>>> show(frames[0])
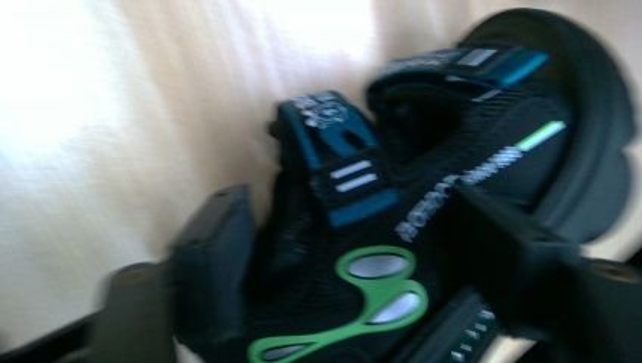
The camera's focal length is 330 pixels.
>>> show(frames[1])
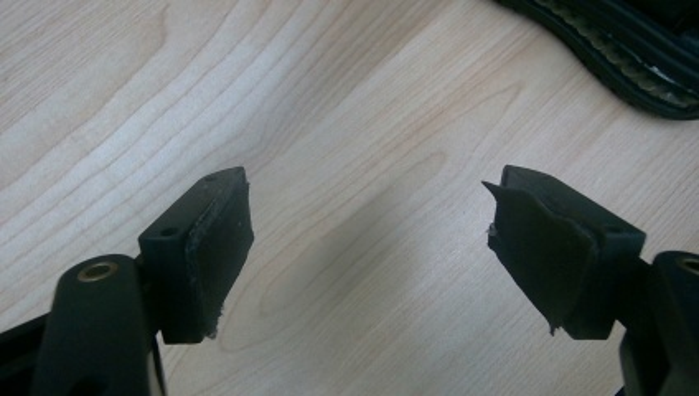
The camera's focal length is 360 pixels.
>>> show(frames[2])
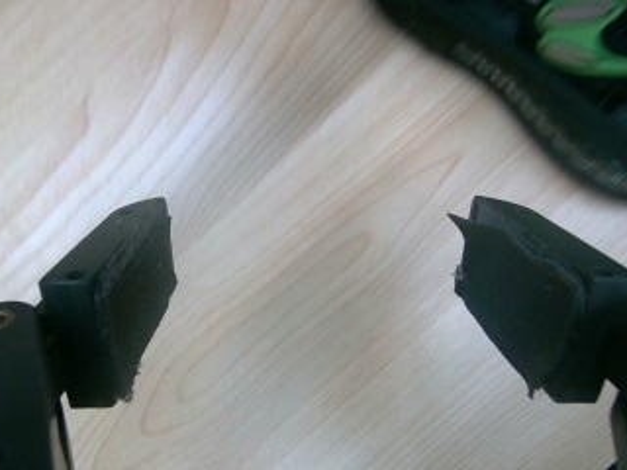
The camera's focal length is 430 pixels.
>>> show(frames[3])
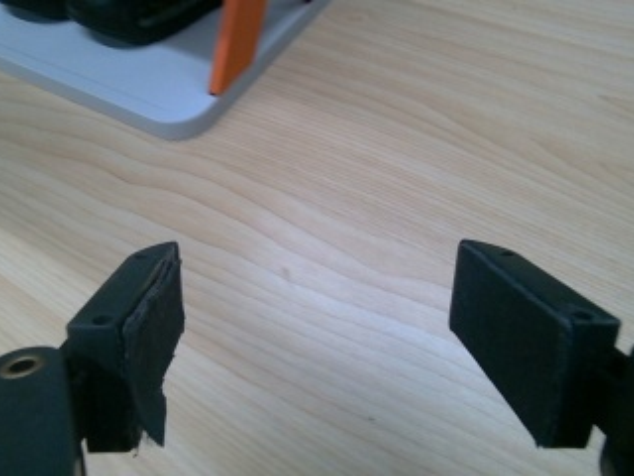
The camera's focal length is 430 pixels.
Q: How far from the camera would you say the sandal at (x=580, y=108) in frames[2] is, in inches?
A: 6.3
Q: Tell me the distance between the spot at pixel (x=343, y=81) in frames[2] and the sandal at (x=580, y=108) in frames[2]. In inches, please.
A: 3.5
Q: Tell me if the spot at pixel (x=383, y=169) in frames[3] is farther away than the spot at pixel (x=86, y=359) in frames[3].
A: yep
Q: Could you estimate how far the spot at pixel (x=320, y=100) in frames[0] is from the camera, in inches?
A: 4.1
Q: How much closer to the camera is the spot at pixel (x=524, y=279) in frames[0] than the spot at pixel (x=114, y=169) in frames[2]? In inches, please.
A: 4.8
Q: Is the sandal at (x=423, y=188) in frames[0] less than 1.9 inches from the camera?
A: nope
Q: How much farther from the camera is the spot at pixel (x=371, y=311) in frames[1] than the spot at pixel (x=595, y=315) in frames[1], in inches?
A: 3.1
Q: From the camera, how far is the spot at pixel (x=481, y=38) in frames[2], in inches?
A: 6.5
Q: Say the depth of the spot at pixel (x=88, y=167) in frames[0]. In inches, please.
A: 4.2
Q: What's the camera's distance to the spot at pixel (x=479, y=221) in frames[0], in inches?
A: 2.8
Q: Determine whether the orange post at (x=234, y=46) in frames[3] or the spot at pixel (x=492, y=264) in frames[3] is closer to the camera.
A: spot at pixel (x=492, y=264) in frames[3]
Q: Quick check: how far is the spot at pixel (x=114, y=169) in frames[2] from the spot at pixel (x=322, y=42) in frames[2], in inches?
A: 4.2
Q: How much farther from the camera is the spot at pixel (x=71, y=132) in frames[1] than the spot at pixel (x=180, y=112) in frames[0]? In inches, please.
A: 1.4
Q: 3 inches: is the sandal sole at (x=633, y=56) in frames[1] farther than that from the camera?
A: yep
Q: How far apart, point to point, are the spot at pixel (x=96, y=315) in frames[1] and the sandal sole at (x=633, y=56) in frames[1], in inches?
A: 8.0
